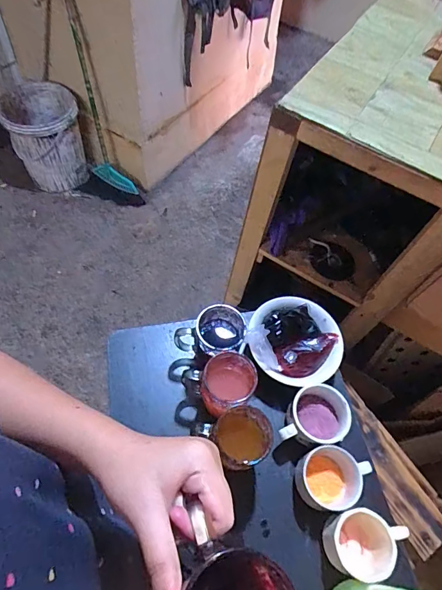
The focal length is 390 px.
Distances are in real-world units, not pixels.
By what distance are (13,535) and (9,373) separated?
155 mm

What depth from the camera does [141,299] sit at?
145.1 centimetres

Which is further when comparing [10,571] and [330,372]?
[330,372]

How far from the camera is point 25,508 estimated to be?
0.25 meters

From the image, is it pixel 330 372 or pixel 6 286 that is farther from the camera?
pixel 6 286

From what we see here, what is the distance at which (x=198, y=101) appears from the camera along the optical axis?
1.73 m

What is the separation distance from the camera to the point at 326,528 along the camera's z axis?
21.70 inches

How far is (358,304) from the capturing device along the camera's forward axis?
0.81 metres

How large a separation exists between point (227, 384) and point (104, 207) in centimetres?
122.1

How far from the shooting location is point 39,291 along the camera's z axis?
1.43 m

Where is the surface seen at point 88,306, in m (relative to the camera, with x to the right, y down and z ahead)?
(-0.485, 0.041, 1.421)

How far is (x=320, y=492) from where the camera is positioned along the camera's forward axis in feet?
1.94

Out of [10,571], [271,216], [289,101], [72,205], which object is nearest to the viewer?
[10,571]

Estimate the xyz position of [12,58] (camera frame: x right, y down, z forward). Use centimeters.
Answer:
(-74.6, -84.5, 134.2)

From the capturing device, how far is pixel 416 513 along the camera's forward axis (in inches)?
27.77

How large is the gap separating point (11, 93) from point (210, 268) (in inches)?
37.68

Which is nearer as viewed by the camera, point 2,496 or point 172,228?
point 2,496

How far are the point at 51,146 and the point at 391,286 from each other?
1.28 meters

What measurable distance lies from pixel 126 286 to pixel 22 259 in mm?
414

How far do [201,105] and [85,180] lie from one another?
25.34 inches

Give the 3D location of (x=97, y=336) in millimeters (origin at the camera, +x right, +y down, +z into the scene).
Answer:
(-439, 146, 1379)

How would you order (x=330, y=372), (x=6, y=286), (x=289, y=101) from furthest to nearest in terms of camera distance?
1. (x=6, y=286)
2. (x=330, y=372)
3. (x=289, y=101)

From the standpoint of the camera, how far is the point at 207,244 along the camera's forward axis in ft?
5.18
